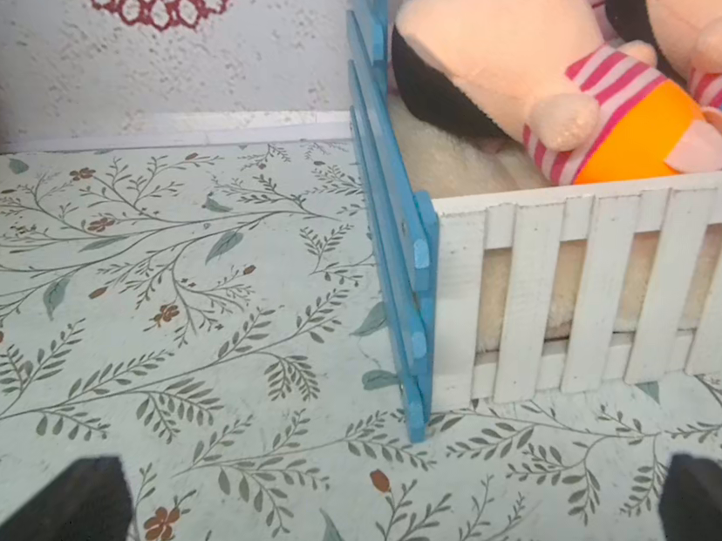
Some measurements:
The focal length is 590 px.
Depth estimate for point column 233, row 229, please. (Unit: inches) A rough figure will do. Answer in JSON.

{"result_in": 15}

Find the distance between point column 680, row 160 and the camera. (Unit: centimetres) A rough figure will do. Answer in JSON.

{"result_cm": 25}

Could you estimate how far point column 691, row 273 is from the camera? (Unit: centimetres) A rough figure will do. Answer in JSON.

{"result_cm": 25}

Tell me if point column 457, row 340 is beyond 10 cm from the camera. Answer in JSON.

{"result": true}

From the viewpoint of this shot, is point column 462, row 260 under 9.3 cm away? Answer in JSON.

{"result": false}

